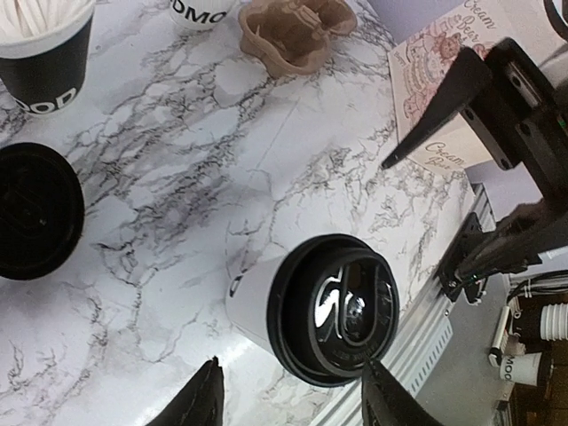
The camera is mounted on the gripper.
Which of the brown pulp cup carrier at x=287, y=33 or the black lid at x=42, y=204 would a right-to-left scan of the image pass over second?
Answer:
the black lid
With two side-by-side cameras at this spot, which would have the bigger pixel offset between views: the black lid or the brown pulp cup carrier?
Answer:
the black lid
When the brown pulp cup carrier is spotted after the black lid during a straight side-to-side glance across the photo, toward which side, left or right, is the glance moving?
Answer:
right
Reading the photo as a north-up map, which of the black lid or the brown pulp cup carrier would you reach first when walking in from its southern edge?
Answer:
the black lid
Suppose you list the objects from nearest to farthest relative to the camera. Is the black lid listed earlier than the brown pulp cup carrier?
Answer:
yes
